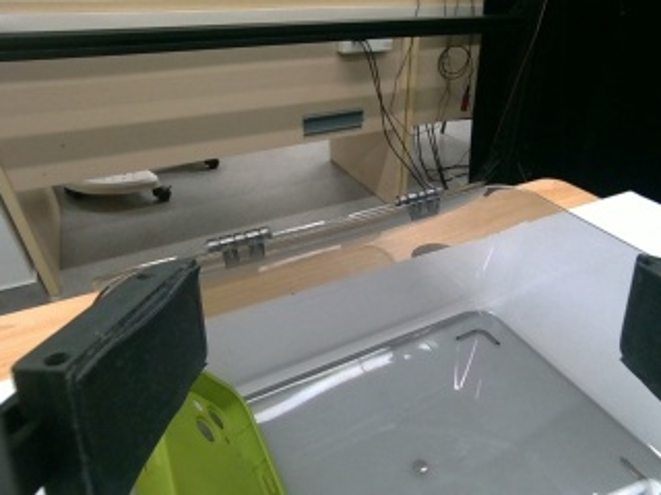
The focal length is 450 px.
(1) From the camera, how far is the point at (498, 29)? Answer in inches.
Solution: Approx. 45.3 inches.
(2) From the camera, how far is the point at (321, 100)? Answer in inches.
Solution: Approx. 54.8 inches.
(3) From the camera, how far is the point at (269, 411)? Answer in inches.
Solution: Approx. 9.8 inches.
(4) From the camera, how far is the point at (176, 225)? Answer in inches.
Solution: Approx. 66.0 inches.
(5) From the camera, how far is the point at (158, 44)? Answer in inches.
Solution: Approx. 34.2 inches.
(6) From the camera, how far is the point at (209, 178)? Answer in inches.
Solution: Approx. 79.2 inches.
